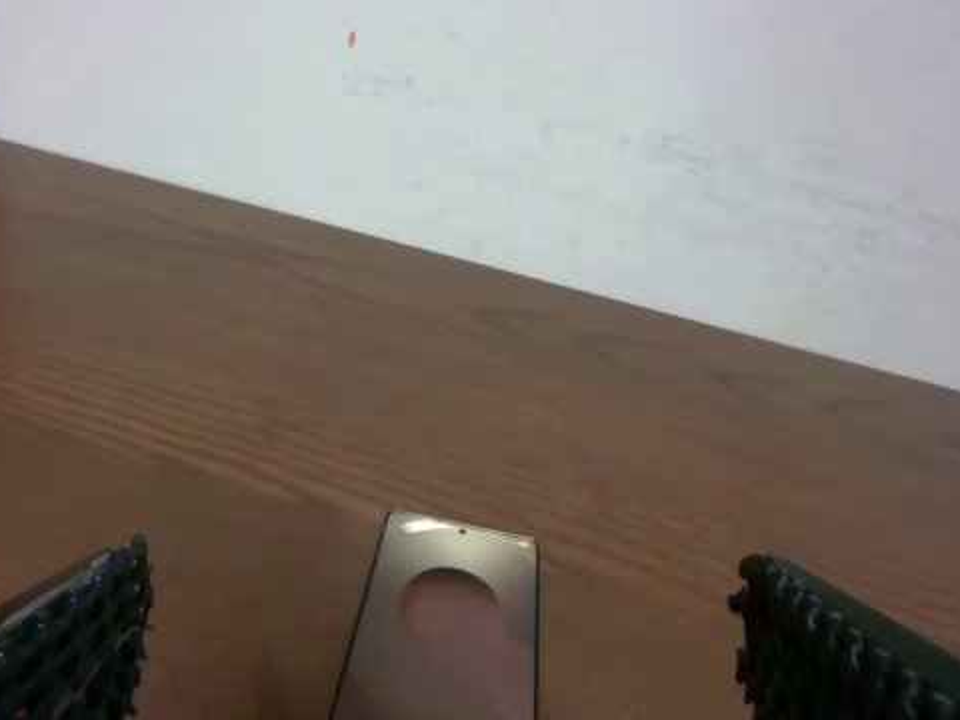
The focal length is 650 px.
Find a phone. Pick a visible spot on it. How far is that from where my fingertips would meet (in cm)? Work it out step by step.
Where the fingertips would meet: pixel (452, 590), depth ≈ 9.5 cm
Phone: pixel (443, 653), depth ≈ 26.8 cm
Forward = object depth - fingertip depth = 26.8 - 9.5 = 17.3 cm
Right of the fingertips ≈ -0.6 cm
Down from the fingertips ≈ 8.7 cm
Total distance = sqrt(forward^2 + right^2 + down^2) = sqrt(17.3^2 + (-0.6)^2 + 8.7^2) = 19.4 cm
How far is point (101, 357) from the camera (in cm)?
38.0
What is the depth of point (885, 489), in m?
0.45
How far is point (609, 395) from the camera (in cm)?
47.1
